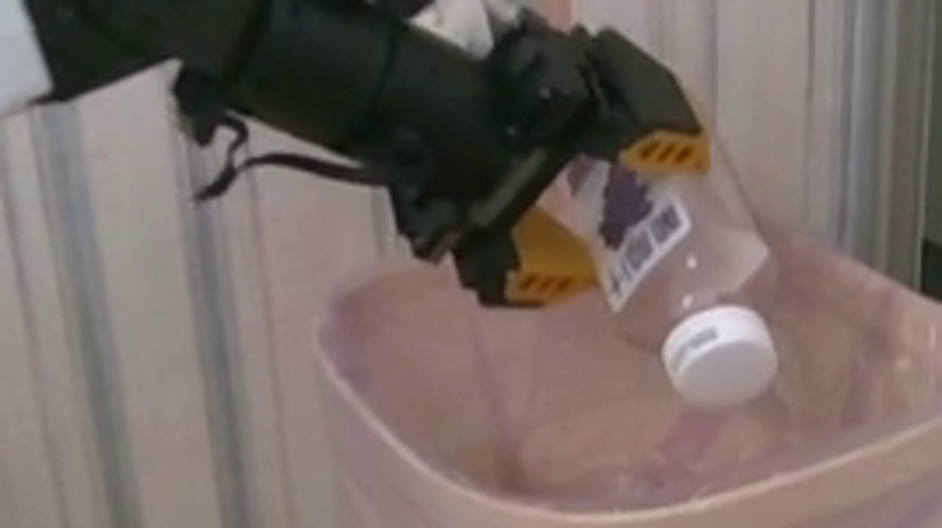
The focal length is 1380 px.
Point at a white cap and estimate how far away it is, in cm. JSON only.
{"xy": [723, 358], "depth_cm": 51.4}
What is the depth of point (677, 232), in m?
0.528
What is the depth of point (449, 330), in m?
0.679
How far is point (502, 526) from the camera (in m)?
0.470
